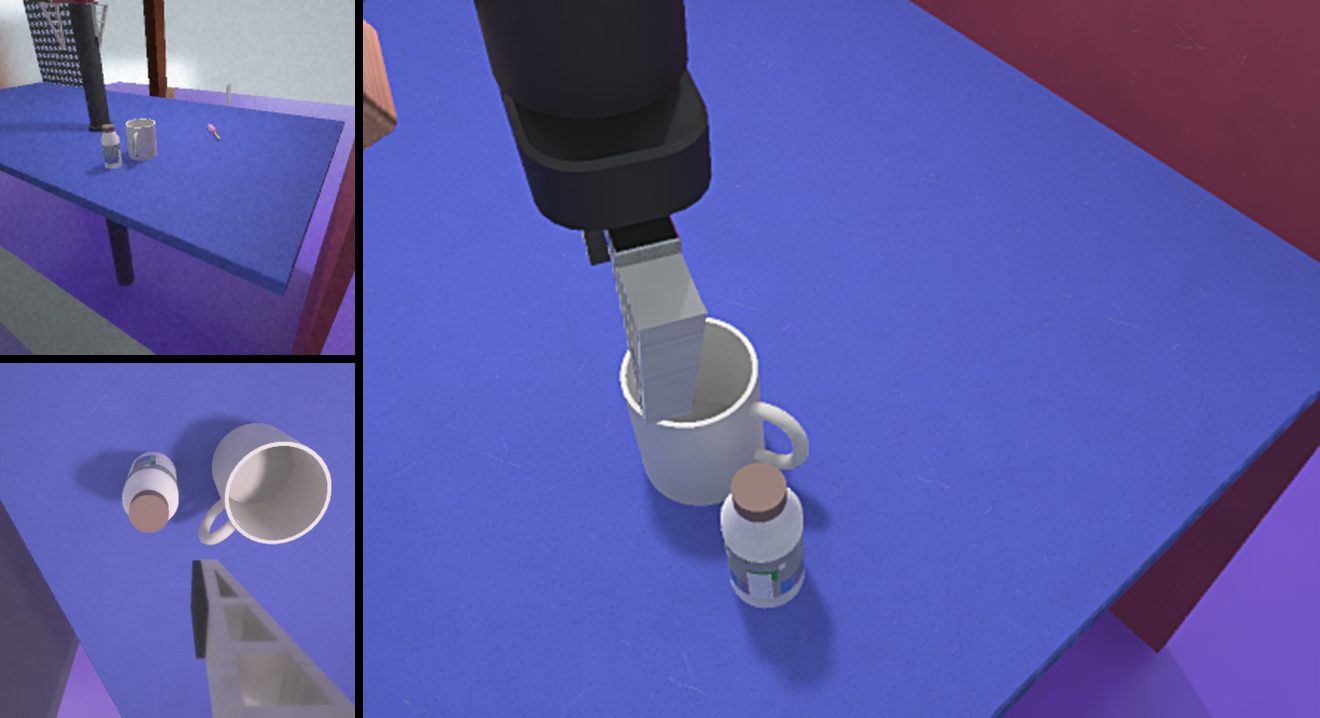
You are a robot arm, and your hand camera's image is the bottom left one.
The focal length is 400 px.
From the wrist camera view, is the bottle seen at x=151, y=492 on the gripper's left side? no
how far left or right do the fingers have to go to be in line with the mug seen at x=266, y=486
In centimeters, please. 13.1 centimeters right
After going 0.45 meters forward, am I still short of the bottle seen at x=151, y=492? no
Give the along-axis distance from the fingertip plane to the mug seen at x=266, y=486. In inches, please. 11.1 inches
